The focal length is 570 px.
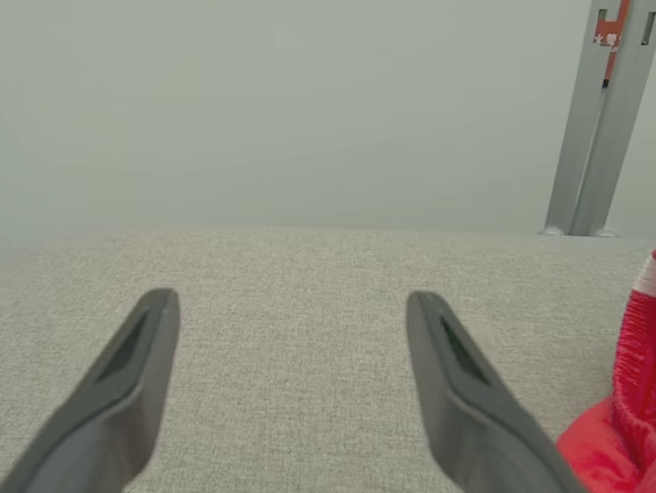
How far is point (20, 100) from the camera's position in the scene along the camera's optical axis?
741 millimetres

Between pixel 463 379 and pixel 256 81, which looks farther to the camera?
pixel 256 81

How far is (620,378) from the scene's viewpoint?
25.3 cm

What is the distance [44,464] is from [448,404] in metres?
0.056

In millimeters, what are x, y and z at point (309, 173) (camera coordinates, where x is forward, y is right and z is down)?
(766, -25, -95)

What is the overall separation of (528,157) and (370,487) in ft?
1.951

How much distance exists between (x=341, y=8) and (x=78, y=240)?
0.407 meters

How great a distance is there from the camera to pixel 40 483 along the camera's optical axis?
0.063 meters

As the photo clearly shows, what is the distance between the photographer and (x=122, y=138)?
0.758 metres

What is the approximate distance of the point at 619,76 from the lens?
2.273 ft

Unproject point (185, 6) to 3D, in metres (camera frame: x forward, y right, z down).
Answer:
(0.680, -0.171, -0.286)

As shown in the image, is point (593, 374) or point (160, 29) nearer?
point (593, 374)

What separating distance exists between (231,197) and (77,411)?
0.725 m

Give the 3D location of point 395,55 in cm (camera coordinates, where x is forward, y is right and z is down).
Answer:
(69.4, 7.8, -22.4)

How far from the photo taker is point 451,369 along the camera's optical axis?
0.088 metres

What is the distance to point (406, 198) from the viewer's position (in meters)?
0.774

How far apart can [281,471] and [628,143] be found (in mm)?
656

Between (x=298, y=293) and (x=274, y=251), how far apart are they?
69 millimetres

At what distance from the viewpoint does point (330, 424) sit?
0.265 m

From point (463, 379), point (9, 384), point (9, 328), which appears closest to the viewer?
point (463, 379)

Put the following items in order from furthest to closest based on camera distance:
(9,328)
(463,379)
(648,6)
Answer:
1. (648,6)
2. (9,328)
3. (463,379)

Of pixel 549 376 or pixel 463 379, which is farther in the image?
pixel 549 376

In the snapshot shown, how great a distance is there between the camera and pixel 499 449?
2.97 inches
